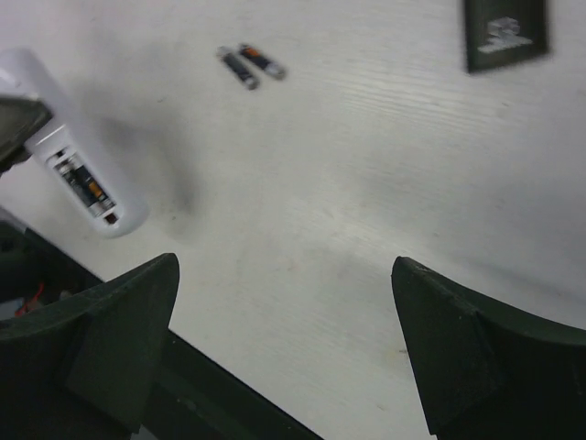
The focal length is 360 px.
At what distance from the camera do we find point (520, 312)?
8.9cm

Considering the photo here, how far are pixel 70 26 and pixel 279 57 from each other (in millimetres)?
269

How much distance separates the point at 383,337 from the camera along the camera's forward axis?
25.3 centimetres

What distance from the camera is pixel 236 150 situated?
0.294 meters

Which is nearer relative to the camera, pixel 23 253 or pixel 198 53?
pixel 198 53

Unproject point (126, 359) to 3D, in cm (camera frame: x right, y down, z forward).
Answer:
(-4.7, 4.0, 10.2)

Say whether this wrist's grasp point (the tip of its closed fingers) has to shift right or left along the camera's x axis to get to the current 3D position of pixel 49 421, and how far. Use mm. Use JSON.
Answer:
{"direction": "left", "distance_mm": 45}

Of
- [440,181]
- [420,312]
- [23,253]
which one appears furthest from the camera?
[23,253]

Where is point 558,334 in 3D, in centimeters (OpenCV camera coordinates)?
(5.2, 2.2, 6.9)

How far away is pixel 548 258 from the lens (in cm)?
19.8

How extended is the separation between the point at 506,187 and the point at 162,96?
0.936 ft

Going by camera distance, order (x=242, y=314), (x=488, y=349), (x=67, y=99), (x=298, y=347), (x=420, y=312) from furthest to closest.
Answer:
(x=242, y=314), (x=298, y=347), (x=67, y=99), (x=420, y=312), (x=488, y=349)

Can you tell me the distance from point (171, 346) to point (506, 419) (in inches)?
13.80

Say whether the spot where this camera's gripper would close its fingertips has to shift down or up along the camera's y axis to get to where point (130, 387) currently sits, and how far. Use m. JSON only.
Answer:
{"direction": "down", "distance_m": 0.031}

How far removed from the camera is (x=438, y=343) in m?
0.103

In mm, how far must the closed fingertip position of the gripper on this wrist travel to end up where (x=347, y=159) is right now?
123

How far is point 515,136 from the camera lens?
0.198m

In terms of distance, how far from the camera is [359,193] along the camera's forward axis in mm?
247

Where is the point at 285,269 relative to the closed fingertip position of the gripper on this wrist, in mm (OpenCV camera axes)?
(-2, 22, 137)

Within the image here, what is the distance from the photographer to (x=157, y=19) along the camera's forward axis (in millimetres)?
318

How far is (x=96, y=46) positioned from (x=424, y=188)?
35.0 cm

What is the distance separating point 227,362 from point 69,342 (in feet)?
0.910

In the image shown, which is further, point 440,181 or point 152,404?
point 152,404

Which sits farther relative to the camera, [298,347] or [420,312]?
[298,347]

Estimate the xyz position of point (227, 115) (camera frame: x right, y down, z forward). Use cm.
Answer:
(-5.2, -8.4, 29.3)

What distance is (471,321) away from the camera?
0.279ft

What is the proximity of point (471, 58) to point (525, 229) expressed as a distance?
3.96 inches
